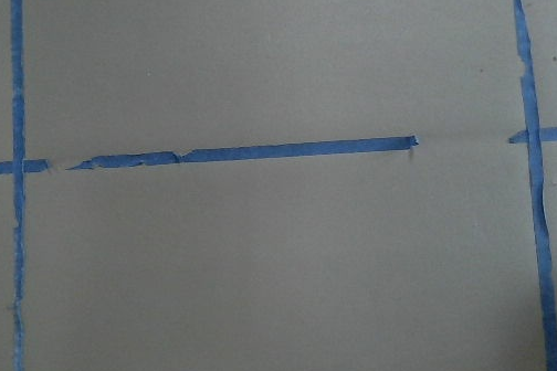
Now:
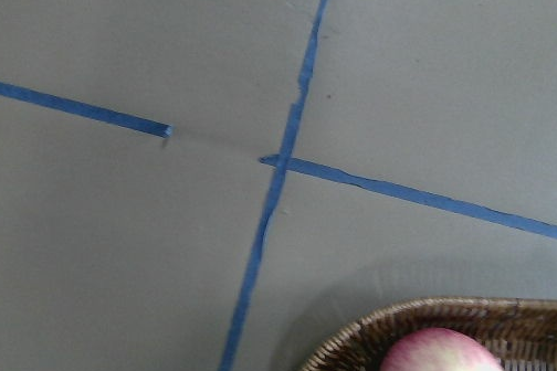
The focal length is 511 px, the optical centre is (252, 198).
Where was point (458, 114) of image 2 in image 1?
out of view
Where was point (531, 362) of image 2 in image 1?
out of view
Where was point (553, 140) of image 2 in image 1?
out of view
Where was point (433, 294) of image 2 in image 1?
out of view
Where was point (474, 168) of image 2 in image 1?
out of view
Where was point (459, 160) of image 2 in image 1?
out of view
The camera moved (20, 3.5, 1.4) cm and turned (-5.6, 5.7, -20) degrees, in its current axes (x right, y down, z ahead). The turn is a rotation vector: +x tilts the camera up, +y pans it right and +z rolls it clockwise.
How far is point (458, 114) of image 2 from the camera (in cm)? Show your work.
Match in image 1: out of view, so can't triangulate
Depth by eye ≈ 39.0 cm
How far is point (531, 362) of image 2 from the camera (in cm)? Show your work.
Match in image 1: out of view, so can't triangulate
Depth by eye ≈ 37.8 cm
